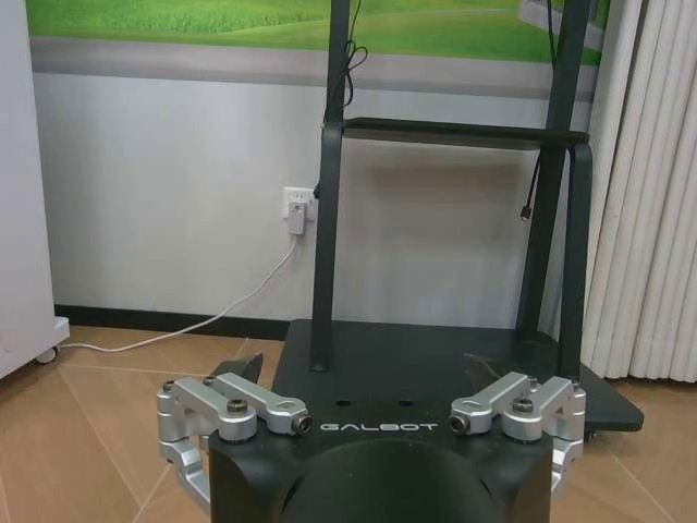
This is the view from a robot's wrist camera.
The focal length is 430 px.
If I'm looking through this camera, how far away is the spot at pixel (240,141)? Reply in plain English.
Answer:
The scene depth at the spot at pixel (240,141) is 111.6 centimetres.
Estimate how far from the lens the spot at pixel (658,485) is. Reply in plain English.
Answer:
From the lens, the spot at pixel (658,485) is about 72.9 centimetres away.
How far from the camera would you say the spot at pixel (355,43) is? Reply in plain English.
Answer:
Seen from the camera, the spot at pixel (355,43) lies at a depth of 105.0 centimetres.
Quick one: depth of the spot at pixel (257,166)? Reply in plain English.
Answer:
The scene depth at the spot at pixel (257,166) is 112.9 centimetres.
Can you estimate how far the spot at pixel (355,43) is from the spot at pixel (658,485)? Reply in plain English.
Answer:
The spot at pixel (658,485) and the spot at pixel (355,43) are 110.7 centimetres apart.
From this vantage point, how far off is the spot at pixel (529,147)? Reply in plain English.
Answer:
The spot at pixel (529,147) has a depth from the camera of 97.2 centimetres.
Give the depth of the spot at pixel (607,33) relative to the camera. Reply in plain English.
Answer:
The spot at pixel (607,33) lies at roughly 98.2 centimetres from the camera.
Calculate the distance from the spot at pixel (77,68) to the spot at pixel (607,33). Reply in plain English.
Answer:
The distance of the spot at pixel (77,68) from the spot at pixel (607,33) is about 129.8 centimetres.
